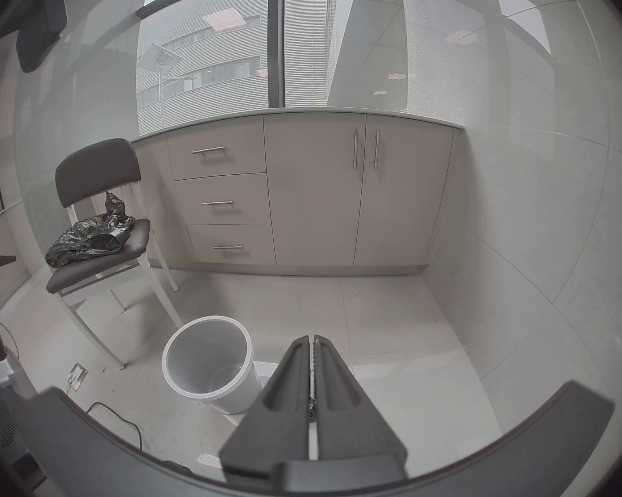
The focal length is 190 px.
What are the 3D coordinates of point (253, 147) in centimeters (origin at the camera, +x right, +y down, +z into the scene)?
(-21.6, -37.8, 63.2)

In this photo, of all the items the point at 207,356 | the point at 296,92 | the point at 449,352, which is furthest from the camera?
the point at 296,92

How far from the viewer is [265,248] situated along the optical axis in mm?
872

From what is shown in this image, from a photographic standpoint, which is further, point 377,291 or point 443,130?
point 377,291

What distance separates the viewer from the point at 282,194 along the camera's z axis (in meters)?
0.73

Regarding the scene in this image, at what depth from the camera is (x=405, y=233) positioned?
79.4 centimetres

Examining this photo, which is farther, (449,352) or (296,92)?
(296,92)

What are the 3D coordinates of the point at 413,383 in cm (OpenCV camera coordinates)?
(34.9, 46.7, 51.4)

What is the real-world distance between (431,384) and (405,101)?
1397 mm

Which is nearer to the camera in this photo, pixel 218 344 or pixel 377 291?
pixel 218 344

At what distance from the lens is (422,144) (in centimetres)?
59.1

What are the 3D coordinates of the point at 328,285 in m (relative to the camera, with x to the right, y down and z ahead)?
(0.094, 0.192, 0.967)

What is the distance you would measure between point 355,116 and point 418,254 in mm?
686

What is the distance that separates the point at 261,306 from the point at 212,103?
1.30 meters

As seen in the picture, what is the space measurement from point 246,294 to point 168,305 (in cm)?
39.6

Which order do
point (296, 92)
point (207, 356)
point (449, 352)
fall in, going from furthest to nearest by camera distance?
1. point (296, 92)
2. point (449, 352)
3. point (207, 356)

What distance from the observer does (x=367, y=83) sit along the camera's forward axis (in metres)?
0.82

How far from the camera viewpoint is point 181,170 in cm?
67.2

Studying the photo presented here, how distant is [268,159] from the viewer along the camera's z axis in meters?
0.66

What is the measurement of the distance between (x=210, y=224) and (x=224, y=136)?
1.313ft

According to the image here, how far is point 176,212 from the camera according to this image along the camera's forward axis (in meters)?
0.78

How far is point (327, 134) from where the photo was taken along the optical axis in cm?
60.1

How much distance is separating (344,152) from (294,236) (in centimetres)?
41.0
